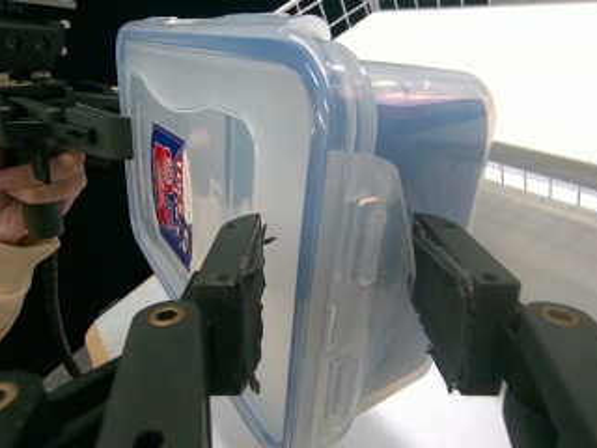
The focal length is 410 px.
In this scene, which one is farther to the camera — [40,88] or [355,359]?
[40,88]

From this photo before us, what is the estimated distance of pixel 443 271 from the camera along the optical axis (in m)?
0.08

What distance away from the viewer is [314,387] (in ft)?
0.33

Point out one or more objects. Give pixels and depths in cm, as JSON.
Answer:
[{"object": "container", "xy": [282, 168], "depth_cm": 9.8}]

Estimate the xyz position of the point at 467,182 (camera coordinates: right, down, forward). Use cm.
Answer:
(4.8, -1.2, 11.4)

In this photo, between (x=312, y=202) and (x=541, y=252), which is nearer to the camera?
(x=312, y=202)

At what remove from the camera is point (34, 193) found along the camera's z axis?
0.26 m

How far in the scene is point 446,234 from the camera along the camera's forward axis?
0.09 meters

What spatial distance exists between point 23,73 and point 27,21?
32 millimetres

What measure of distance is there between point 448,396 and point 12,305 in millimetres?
365

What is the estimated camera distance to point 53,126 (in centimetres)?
22.1

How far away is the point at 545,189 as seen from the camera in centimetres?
41.5

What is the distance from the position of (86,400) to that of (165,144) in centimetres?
15.9

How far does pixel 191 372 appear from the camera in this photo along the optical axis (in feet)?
0.17

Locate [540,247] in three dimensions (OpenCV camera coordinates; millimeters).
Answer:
(223, 21, 370)

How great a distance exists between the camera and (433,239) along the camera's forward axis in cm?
8.7

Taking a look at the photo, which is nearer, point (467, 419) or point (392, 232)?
point (392, 232)

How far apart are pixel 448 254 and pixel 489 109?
5.2 centimetres
